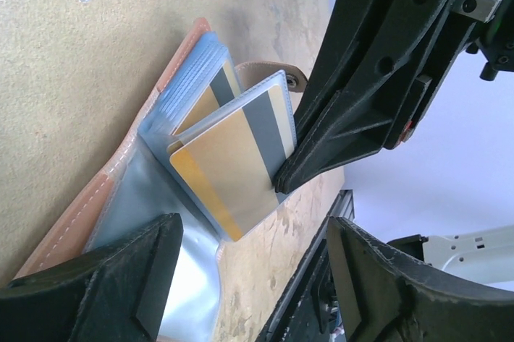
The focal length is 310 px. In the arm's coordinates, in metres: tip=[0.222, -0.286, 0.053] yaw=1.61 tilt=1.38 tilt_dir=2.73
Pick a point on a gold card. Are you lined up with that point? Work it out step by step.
Gold card: at (229, 176)
Where the gripper would land if lowered straight down: (215, 222)
Gap right in the picture ≈ -0.010 m, after correcting for the viewing angle (in raw pixels, the point is right of the landing spot)
Gap up in the picture ≈ 0.020 m
Picture right, in the arm's axes = (cos(yaw), sin(yaw)) = (cos(1.61), sin(1.61)) = (-0.039, 0.999)
Picture up, in the arm's axes = (-sin(yaw), cos(yaw)) = (-0.999, -0.039)
Move = gap right × picture right + gap up × picture up = -0.010 × (-0.039, 0.999) + 0.020 × (-0.999, -0.039) = (-0.020, -0.011) m
Target = tip + move = (0.222, -0.286) + (-0.020, -0.011) = (0.202, -0.297) m
Distance to move = √((-0.020)² + (-0.011)²) = 0.023 m
Lined up (within 0.02 m)? 0.023 ≥ 0.02, so no
